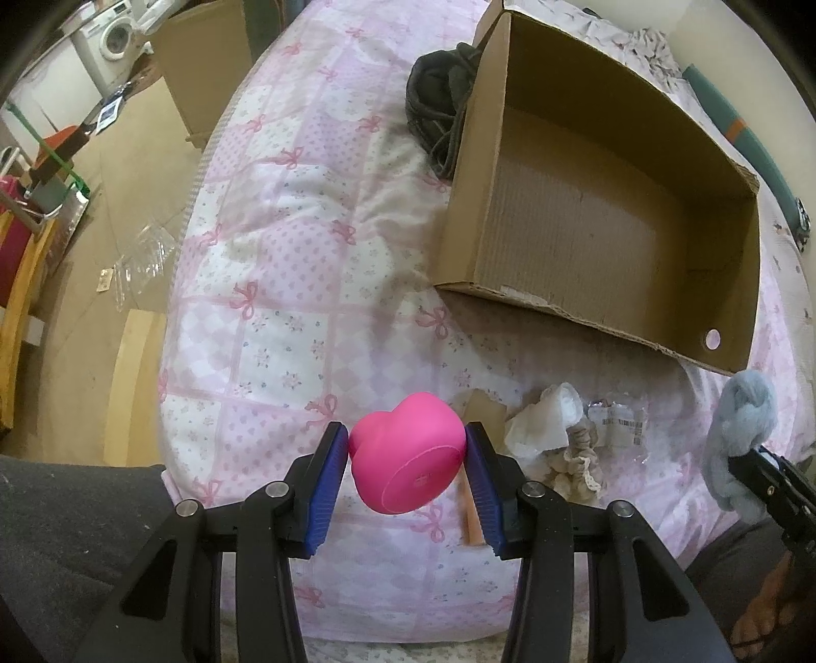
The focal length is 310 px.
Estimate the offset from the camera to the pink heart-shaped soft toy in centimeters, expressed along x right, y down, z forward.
(0.1, 3.5, 9.4)

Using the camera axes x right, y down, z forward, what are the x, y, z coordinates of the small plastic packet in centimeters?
(15.8, 5.7, 18.9)

